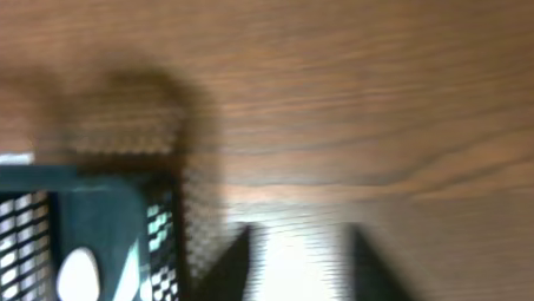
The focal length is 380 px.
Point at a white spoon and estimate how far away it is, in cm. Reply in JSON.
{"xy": [79, 289], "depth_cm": 31.8}
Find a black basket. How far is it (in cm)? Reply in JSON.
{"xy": [32, 213], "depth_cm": 29.6}
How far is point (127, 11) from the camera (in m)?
0.309
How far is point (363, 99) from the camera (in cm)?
29.7
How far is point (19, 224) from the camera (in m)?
0.285
